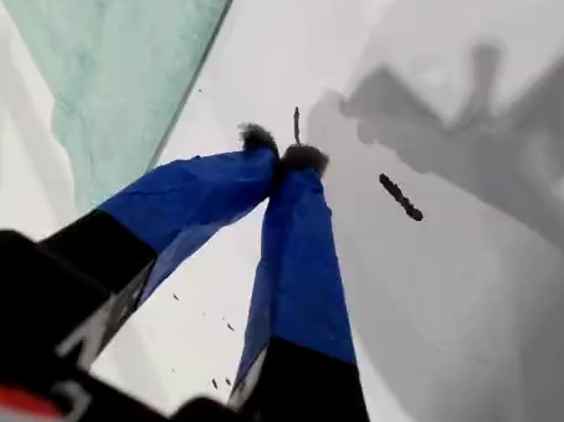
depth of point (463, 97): 140 millimetres
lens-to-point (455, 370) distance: 158 millimetres
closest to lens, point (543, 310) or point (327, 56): point (543, 310)
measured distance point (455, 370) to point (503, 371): 13 millimetres
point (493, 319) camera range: 147 millimetres
